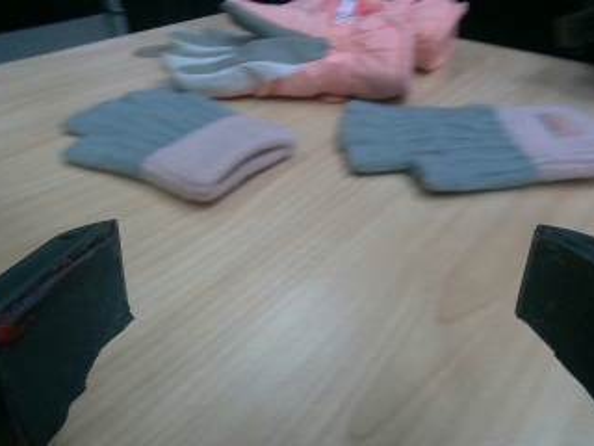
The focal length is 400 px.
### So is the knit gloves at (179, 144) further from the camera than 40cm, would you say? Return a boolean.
false

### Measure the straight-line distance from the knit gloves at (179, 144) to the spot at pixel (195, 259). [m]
Around 0.089m.

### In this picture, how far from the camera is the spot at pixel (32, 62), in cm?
Somewhere near 40.3cm.

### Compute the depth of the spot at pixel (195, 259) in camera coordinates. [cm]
Depth: 18.1cm.

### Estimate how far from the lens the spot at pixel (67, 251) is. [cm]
It's 7.3cm away.

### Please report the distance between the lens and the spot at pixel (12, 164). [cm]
That's 24.5cm.

